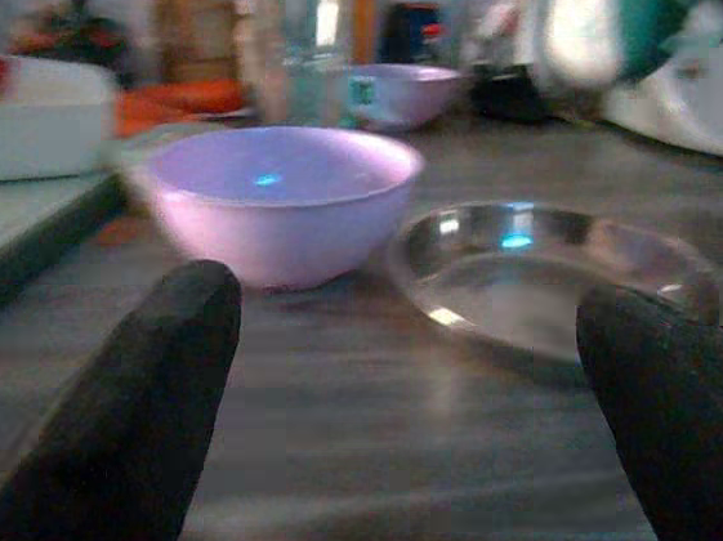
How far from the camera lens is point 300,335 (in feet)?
0.786

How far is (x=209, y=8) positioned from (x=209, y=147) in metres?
0.447

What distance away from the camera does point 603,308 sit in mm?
92

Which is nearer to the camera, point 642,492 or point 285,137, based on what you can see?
point 642,492

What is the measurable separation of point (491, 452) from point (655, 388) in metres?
0.116

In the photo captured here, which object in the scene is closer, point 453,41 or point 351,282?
point 351,282

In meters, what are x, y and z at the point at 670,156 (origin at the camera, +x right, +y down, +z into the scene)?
(0.326, -0.120, 0.544)

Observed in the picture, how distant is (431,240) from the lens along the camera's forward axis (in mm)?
281

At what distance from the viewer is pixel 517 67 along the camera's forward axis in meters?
0.675

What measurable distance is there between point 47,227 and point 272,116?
21.9 cm

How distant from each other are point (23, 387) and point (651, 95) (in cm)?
59.5

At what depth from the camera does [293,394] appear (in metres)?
0.205

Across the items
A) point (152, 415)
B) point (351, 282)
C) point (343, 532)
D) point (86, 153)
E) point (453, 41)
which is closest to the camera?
point (152, 415)

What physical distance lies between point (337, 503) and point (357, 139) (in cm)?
22.3

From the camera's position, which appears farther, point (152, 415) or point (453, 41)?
point (453, 41)

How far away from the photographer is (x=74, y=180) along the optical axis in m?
0.361

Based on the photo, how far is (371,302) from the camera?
26.4 cm

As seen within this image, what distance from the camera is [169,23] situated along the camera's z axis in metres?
0.654

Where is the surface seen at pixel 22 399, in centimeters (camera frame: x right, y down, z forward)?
(-12.7, 4.9, 20.1)

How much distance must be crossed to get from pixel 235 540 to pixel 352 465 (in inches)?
1.65

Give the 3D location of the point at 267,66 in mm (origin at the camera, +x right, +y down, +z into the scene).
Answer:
(-80, -175, 450)

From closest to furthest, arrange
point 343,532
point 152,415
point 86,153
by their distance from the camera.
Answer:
point 152,415
point 343,532
point 86,153

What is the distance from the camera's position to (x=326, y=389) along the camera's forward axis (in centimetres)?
20.8
